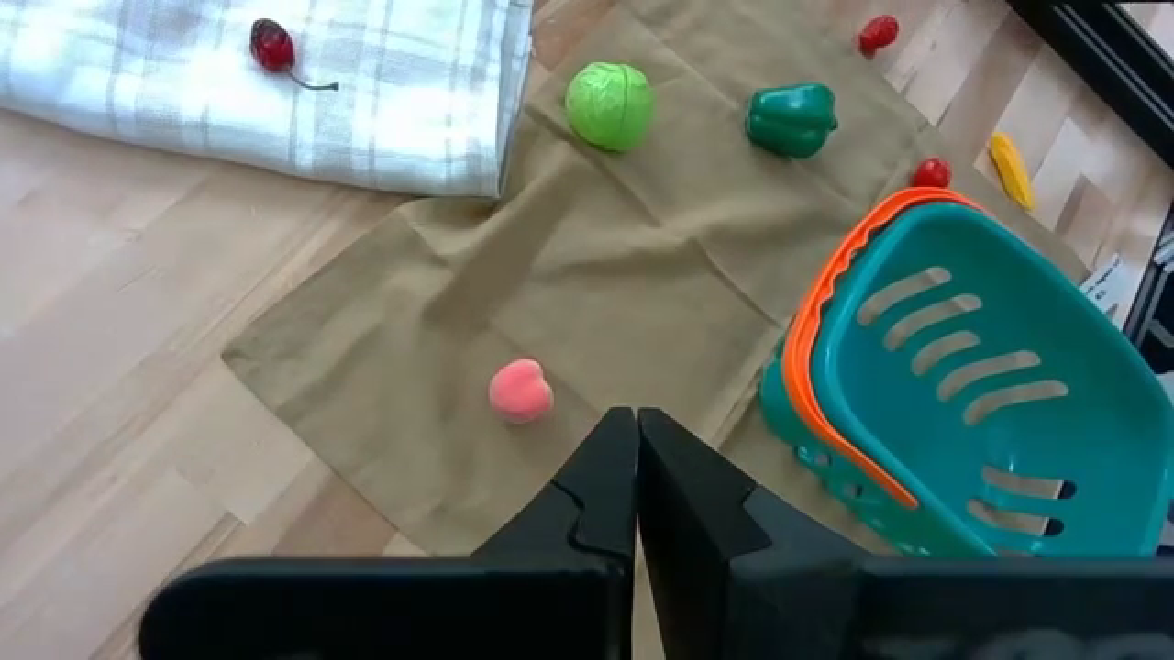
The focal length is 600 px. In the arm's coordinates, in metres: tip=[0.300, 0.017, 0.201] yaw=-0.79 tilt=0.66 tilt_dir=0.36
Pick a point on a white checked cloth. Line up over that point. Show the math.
White checked cloth: pixel (136, 72)
Going straight down, the gripper lands at: (489, 467)
Error right in the picture ≈ -0.175 m
Error up in the picture ≈ 0.178 m
Picture right, in the arm's axes = (cos(yaw), sin(yaw)) = (cos(-0.79), sin(-0.79)) = (0.704, -0.710)
Picture up, in the arm's axes = (-sin(yaw), cos(yaw)) = (0.710, 0.704)
Move = error right × picture right + error up × picture up = -0.175 × (0.704, -0.710) + 0.178 × (0.710, 0.704) = (0.003, 0.250) m
Goal = tip + move = (0.300, 0.017) + (0.003, 0.250) = (0.303, 0.267) m
Length of the move = √(0.003² + 0.250²) = 0.250 m
Lined up already (within 0.02 m)? 0.250 ≥ 0.02, so no
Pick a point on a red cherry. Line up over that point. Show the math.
Red cherry: pixel (270, 44)
Going straight down, the gripper lands at: (489, 467)
Error right in the picture ≈ -0.120 m
Error up in the picture ≈ 0.200 m
Picture right, in the arm's axes = (cos(yaw), sin(yaw)) = (cos(-0.79), sin(-0.79)) = (0.704, -0.710)
Picture up, in the arm's axes = (-sin(yaw), cos(yaw)) = (0.710, 0.704)
Move = error right × picture right + error up × picture up = -0.120 × (0.704, -0.710) + 0.200 × (0.710, 0.704) = (0.058, 0.226) m
Goal = tip + move = (0.300, 0.017) + (0.058, 0.226) = (0.358, 0.243) m
Length of the move = √(0.058² + 0.226²) = 0.233 m
Lined up already (within 0.02 m)? 0.233 ≥ 0.02, so no
